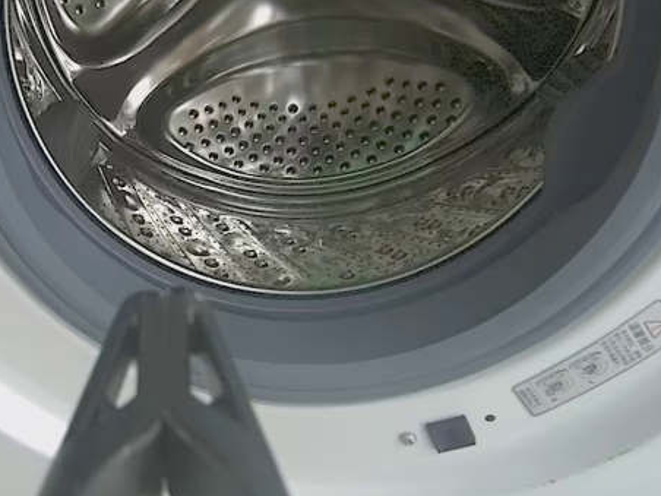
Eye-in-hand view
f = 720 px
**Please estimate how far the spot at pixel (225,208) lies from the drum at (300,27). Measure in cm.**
19

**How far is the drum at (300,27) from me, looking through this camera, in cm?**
69

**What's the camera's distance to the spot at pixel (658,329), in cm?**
39

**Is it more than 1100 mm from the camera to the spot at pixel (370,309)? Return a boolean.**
false

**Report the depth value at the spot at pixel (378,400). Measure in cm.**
41

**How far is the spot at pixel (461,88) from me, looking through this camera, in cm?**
73

